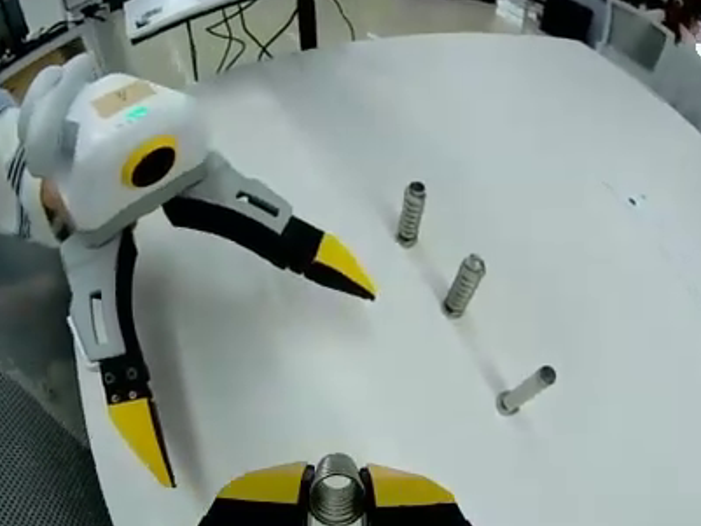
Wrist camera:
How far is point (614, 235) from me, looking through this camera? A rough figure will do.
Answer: 0.31 m
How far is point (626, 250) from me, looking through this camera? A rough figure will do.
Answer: 0.30 m
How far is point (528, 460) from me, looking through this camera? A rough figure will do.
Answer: 0.19 m
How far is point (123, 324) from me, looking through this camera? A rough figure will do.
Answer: 0.15 m
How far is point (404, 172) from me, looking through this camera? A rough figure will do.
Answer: 0.35 m
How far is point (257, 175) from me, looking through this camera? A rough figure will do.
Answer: 0.34 m
